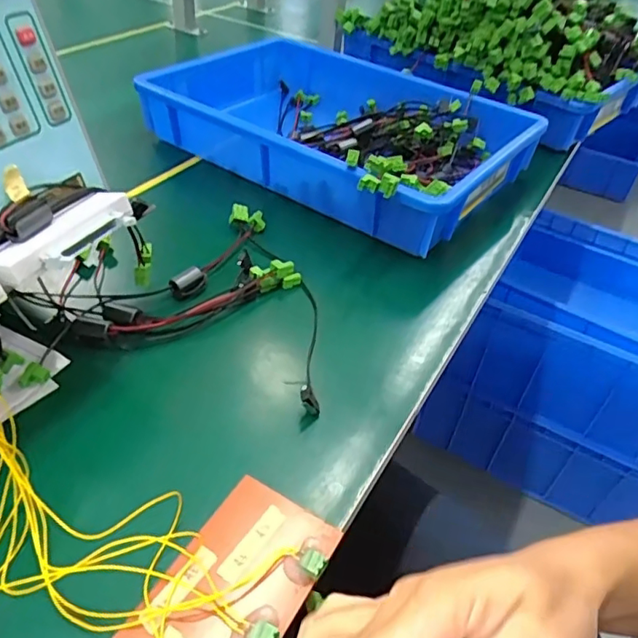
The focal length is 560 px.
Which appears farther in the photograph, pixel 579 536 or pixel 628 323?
pixel 628 323

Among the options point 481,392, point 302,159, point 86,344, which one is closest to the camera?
point 86,344

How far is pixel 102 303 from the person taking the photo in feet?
1.527

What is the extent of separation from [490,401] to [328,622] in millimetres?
922

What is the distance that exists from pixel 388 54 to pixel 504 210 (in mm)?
294

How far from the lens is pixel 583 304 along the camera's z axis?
1124mm

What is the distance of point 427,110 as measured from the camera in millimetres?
667

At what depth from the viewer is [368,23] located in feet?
2.706

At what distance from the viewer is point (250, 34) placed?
108.9cm

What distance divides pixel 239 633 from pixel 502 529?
116.4 centimetres

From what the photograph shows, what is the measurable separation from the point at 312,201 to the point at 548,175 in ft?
1.321

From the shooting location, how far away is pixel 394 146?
2.279ft

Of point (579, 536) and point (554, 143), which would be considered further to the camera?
point (554, 143)

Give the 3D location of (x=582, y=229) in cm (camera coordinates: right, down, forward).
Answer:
(56.8, -19.2, 119.9)

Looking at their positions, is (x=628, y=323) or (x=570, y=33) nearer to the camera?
(x=570, y=33)

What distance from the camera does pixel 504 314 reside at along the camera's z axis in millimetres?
963

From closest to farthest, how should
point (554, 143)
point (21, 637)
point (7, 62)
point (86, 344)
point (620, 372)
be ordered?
point (21, 637)
point (7, 62)
point (86, 344)
point (554, 143)
point (620, 372)

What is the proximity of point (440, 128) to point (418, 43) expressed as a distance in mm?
178

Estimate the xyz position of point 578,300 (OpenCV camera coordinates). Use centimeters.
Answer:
(52.4, -3.7, 112.2)

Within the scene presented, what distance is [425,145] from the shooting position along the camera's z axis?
0.684 metres

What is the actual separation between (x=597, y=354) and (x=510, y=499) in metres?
0.508

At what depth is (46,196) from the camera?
355mm

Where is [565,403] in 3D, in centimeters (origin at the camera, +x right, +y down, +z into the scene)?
(45.5, 15.5, 102.7)
